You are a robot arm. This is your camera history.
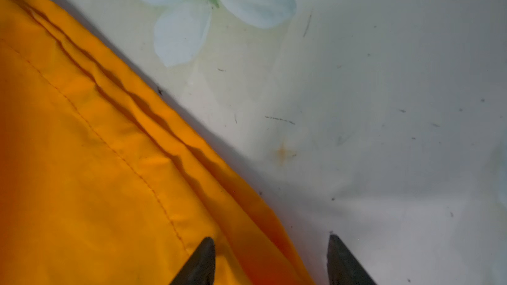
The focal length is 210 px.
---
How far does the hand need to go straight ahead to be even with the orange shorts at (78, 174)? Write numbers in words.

four centimetres

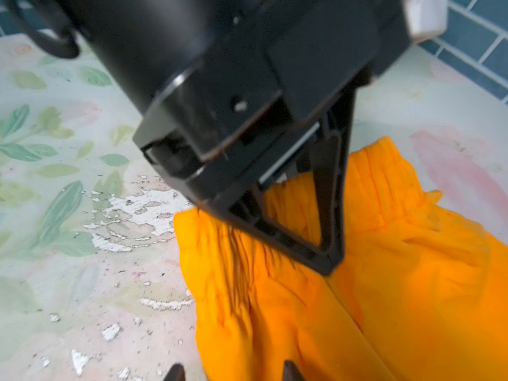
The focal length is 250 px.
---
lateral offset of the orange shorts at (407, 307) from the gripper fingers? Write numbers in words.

right by twelve centimetres

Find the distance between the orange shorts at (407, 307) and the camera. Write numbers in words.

sixteen centimetres

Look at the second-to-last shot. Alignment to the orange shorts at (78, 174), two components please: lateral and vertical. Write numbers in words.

left by eleven centimetres, up by one centimetre

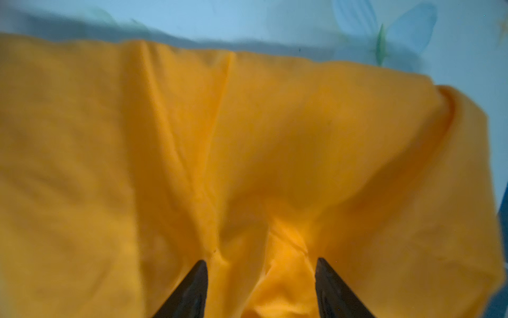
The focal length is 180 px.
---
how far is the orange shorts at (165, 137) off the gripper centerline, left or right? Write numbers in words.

left by five centimetres

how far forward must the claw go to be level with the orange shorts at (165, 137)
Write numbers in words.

four centimetres

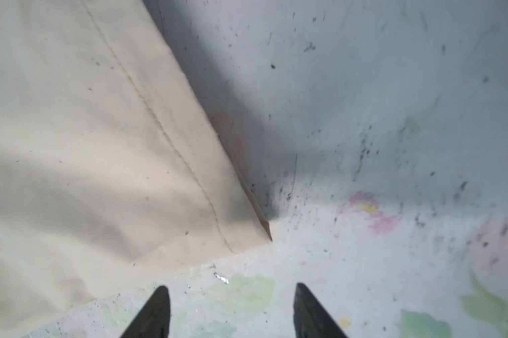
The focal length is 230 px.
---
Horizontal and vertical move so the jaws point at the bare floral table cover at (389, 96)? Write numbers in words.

right by eight centimetres, up by six centimetres

